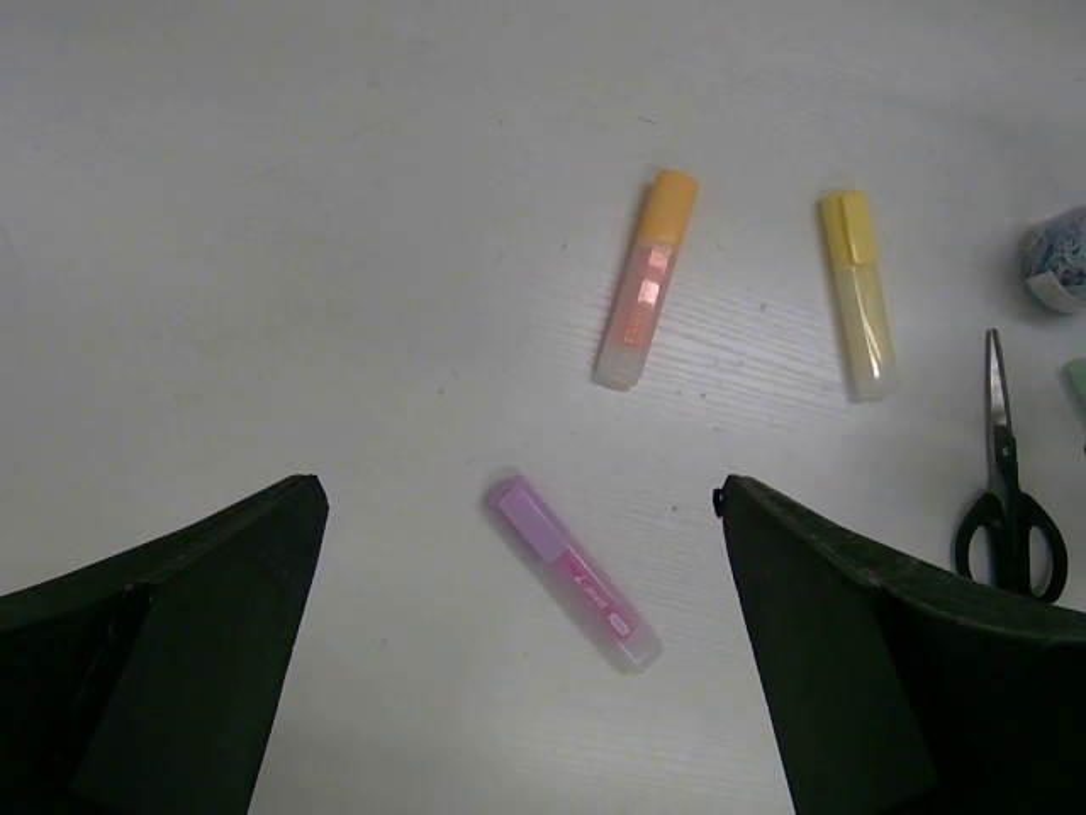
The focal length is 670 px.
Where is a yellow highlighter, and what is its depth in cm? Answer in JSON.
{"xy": [857, 292], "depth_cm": 36.4}
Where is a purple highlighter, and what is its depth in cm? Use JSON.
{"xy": [572, 573], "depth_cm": 33.0}
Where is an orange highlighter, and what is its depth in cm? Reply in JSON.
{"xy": [647, 281], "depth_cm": 34.8}
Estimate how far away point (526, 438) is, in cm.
34.6
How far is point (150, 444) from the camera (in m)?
0.323
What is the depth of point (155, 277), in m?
0.331
